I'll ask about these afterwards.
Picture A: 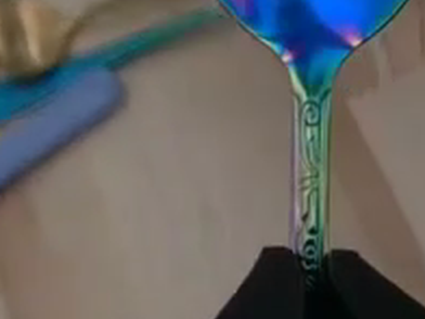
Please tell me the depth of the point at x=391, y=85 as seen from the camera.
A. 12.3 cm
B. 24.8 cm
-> B
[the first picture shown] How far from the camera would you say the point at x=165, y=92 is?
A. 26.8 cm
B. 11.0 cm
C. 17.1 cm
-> A
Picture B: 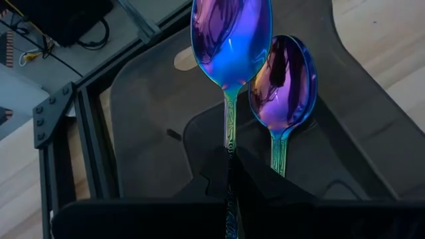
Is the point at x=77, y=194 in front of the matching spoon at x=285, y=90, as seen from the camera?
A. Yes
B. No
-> B
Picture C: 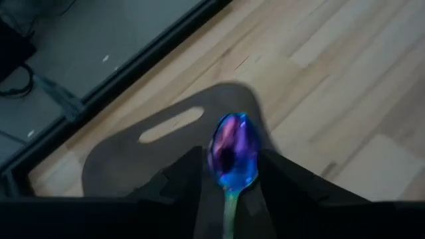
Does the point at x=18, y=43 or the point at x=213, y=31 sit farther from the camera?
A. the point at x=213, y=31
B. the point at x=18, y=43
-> B
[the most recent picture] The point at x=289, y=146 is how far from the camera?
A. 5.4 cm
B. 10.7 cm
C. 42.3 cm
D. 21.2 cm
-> D
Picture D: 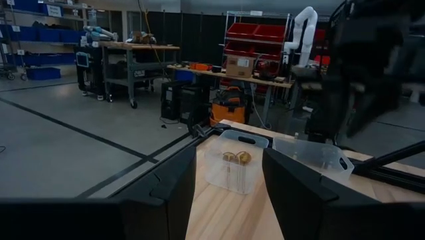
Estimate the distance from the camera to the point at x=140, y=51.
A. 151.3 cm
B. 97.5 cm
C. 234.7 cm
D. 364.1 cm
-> D
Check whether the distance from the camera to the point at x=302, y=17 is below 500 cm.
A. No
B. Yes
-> B
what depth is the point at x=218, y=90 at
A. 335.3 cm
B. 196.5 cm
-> A
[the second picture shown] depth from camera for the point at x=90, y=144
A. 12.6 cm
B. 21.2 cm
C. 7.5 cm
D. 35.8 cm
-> B
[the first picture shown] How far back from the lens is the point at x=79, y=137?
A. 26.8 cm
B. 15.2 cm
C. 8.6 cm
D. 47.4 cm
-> A
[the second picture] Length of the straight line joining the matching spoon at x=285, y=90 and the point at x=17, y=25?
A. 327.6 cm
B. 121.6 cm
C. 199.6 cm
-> A
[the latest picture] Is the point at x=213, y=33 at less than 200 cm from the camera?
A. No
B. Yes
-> A
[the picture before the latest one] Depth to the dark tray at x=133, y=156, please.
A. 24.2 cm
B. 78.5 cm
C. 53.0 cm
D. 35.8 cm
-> A
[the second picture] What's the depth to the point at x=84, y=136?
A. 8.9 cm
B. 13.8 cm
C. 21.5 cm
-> C
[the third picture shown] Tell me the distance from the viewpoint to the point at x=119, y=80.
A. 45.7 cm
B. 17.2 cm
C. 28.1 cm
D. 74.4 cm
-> C
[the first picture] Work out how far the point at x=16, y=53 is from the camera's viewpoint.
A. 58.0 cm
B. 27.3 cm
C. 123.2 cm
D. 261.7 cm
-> B
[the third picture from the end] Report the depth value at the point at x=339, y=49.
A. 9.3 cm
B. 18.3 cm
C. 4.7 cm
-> B
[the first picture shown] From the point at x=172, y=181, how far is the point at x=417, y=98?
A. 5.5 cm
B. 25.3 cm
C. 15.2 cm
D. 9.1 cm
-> D
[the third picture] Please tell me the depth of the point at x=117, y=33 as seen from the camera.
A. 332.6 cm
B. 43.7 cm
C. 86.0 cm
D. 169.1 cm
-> D
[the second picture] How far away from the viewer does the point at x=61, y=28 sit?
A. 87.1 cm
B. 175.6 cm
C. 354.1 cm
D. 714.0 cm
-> B
